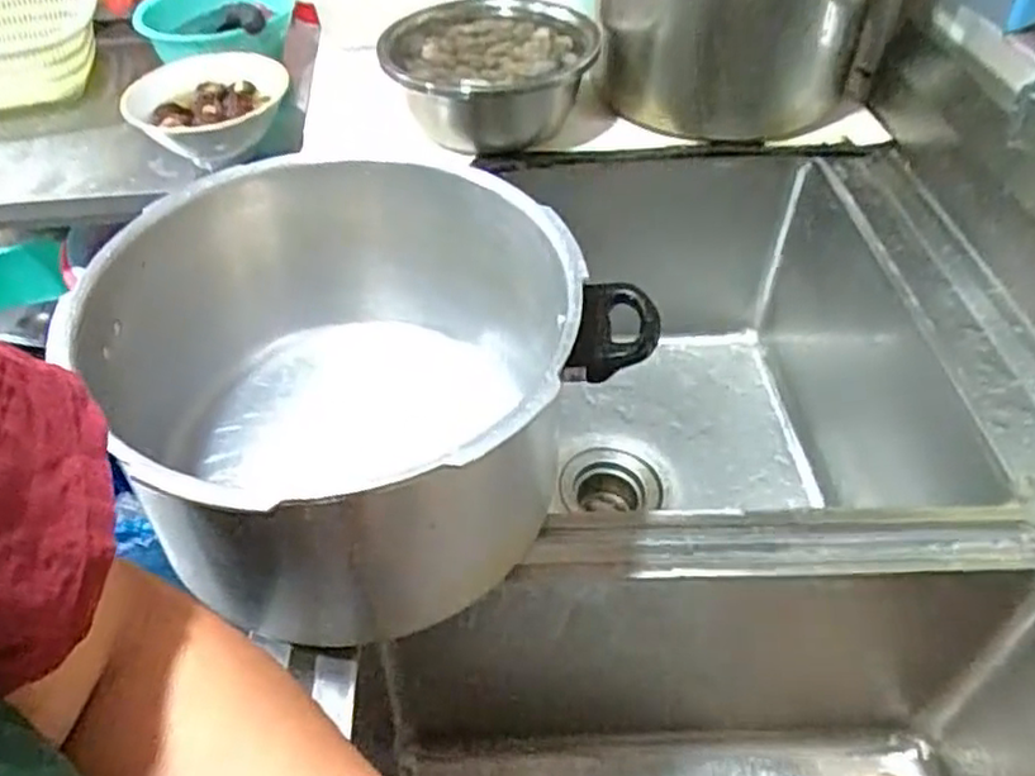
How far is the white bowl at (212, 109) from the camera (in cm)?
101.0
